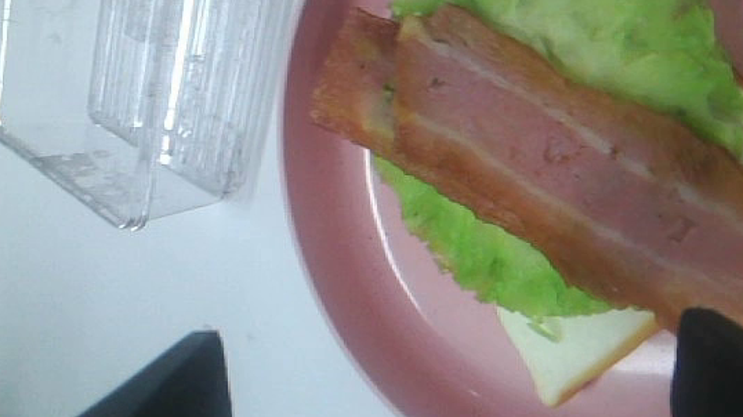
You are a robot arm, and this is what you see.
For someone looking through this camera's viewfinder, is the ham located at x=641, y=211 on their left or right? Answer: Right.
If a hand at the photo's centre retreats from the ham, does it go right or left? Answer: Left.
